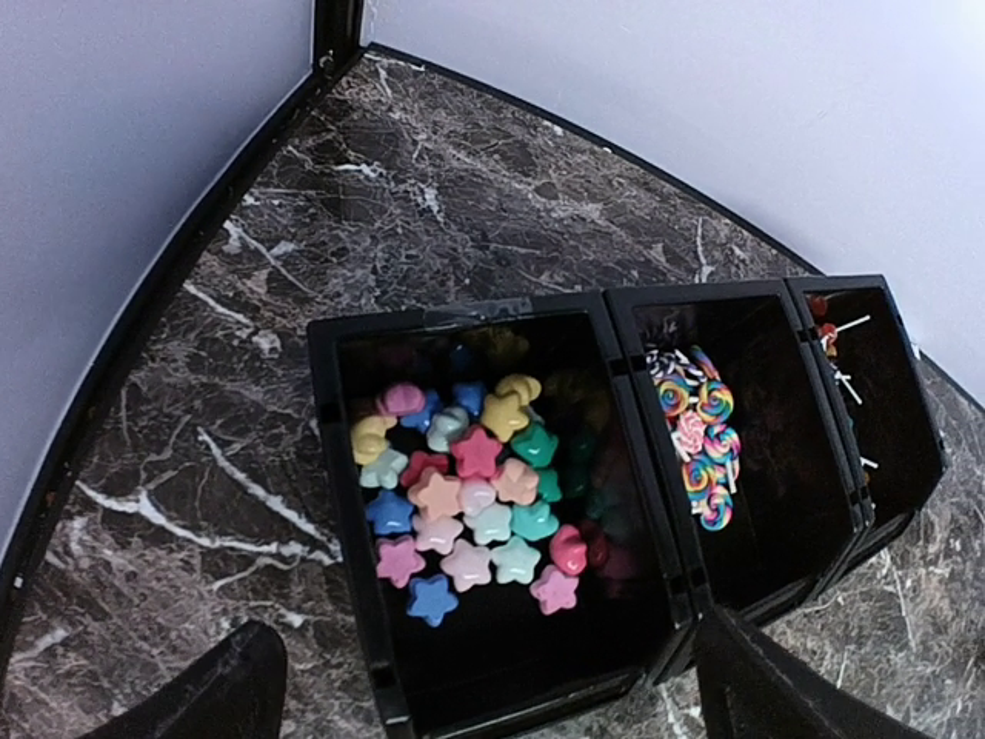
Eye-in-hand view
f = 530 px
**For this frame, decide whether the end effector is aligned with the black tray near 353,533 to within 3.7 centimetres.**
nope

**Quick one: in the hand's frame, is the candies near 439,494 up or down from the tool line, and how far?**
down: 5.1 centimetres

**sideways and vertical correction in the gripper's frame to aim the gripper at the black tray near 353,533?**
left: 4.4 centimetres and down: 2.8 centimetres

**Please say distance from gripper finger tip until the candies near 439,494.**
roughly 13.1 centimetres

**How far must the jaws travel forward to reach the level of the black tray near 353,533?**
roughly 6.5 centimetres

